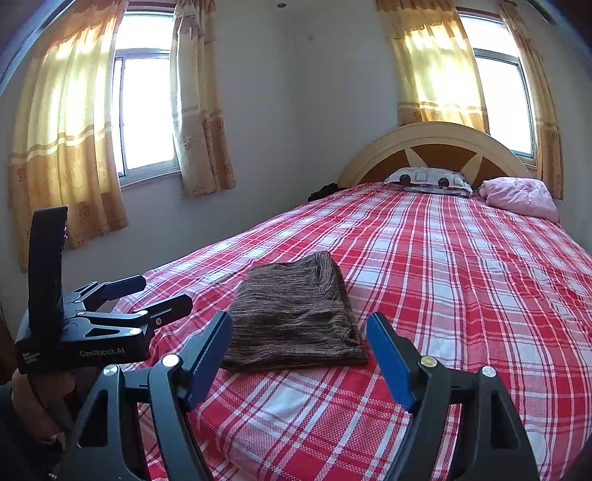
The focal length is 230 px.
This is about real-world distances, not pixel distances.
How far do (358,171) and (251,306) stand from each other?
187.0 cm

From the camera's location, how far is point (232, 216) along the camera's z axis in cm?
169.8

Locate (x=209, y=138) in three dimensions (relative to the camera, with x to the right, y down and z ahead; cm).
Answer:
(-61.1, -78.7, 131.5)

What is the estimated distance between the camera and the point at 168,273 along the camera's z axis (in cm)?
58.0

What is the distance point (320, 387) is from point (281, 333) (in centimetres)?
9.8

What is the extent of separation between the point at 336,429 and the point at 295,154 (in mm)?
2338

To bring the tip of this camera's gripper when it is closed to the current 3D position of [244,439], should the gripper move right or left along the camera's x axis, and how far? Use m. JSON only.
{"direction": "left", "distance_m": 0.063}

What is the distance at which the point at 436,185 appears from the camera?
4.154 feet

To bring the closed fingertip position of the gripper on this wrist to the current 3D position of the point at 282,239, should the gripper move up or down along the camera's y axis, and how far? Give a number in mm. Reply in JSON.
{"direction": "up", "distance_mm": 87}

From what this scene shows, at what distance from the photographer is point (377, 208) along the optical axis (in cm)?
101.7

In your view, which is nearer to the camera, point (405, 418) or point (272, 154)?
point (405, 418)

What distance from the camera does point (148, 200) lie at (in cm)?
114.9

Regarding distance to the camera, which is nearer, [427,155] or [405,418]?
[405,418]

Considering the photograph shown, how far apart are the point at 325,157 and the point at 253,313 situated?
204.9cm

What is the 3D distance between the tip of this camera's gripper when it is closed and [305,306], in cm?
22.7

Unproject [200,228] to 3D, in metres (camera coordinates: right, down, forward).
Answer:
(-0.693, -0.181, 1.489)

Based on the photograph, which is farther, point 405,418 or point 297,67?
point 297,67

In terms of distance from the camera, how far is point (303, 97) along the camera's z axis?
1921 mm

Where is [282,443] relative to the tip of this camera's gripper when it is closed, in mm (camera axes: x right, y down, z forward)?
(-19, 167, 52)

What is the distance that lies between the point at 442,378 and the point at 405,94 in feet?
6.754

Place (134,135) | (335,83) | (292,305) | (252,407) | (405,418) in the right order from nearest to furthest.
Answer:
(405,418) < (252,407) < (292,305) < (134,135) < (335,83)

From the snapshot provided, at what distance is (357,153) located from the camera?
1841 millimetres

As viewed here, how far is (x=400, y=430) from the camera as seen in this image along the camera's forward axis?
16.9 centimetres

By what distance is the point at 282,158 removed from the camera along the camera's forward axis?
204.1 cm

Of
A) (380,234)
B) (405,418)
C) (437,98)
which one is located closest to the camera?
(405,418)

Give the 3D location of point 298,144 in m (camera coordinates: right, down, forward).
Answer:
(-0.003, -1.144, 2.176)

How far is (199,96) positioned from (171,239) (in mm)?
1000
